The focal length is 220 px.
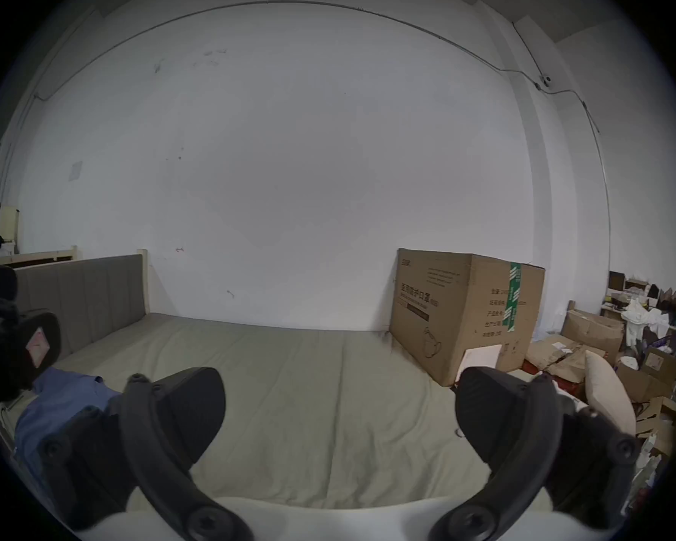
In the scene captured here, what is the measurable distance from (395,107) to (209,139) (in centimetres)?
115.8

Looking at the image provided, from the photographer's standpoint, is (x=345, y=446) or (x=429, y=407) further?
(x=429, y=407)

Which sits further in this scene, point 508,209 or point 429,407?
point 508,209

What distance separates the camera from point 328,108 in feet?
3.42

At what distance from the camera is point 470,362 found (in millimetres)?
659

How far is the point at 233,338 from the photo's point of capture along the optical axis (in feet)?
2.94

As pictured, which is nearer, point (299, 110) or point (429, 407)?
point (429, 407)

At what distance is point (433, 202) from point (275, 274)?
1.01 meters

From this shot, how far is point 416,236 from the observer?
3.947 ft

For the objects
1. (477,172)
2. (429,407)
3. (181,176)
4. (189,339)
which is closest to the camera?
(429,407)

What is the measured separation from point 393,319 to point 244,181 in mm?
1133

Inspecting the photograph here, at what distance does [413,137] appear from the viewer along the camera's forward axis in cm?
113.5

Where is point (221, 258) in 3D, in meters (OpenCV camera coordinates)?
(-0.627, -0.066, 1.051)

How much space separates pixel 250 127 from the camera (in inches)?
38.78

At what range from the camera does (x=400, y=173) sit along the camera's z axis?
1148mm

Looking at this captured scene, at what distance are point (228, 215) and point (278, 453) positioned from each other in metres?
1.07

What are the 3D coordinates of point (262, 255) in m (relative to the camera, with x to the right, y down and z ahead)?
(-0.396, -0.081, 1.088)

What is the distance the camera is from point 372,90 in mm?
1061

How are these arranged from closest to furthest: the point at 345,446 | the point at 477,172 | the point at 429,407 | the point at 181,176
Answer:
1. the point at 345,446
2. the point at 429,407
3. the point at 181,176
4. the point at 477,172

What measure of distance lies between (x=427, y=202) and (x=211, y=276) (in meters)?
1.32

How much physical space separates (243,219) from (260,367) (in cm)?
74.4

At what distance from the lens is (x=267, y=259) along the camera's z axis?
3.591 ft

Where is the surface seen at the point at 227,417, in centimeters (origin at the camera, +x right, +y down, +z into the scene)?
(-28.9, 38.3, 42.7)
